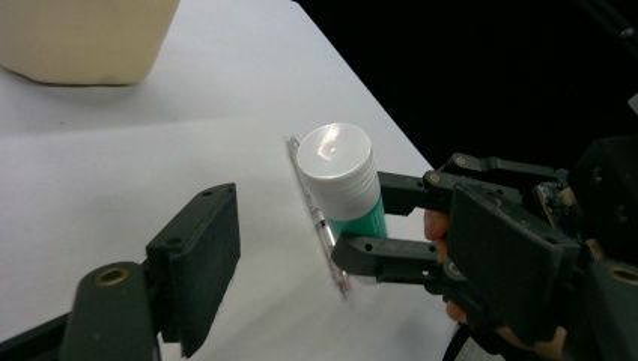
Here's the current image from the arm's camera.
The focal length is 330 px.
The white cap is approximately 2.3 cm in width.
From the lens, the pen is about 24.1 cm away.
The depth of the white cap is 10.6 cm.
